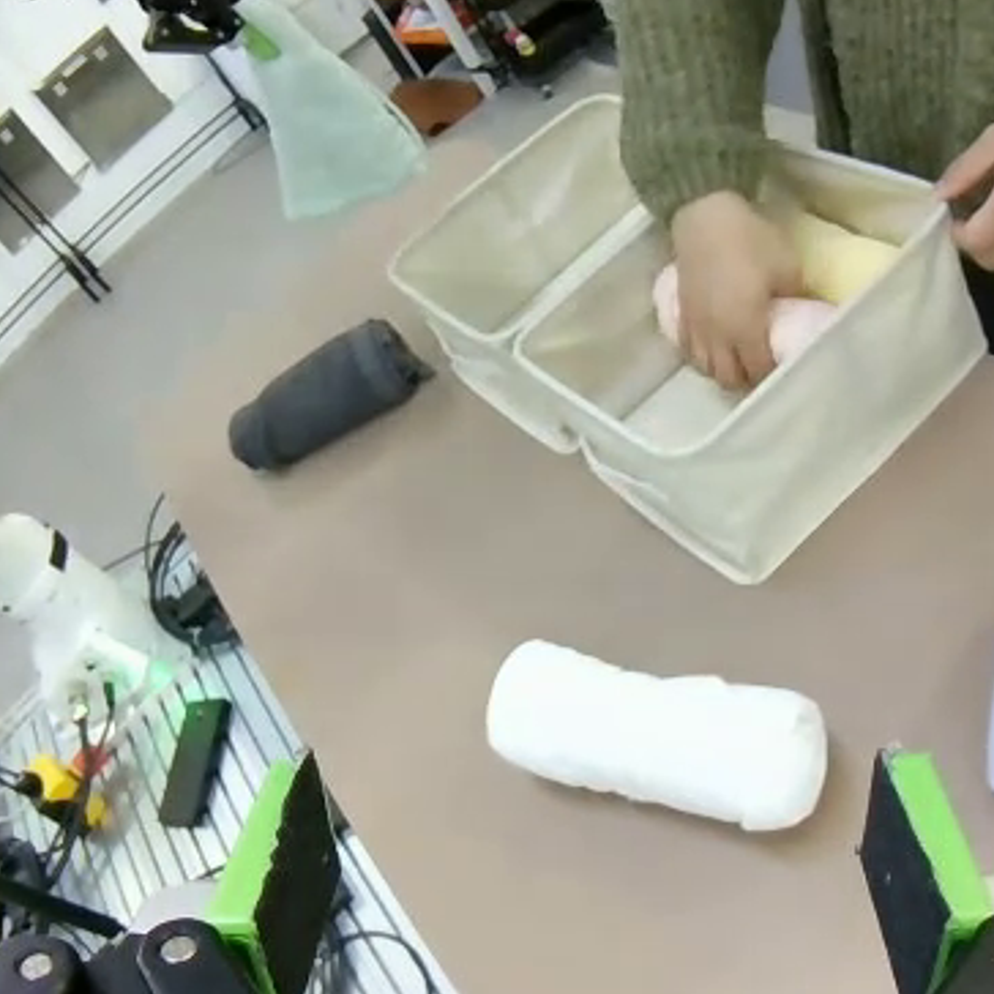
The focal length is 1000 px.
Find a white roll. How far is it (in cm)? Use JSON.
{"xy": [714, 746], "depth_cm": 55.3}
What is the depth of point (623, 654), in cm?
70.5
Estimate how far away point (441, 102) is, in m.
3.461
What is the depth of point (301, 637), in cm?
85.6
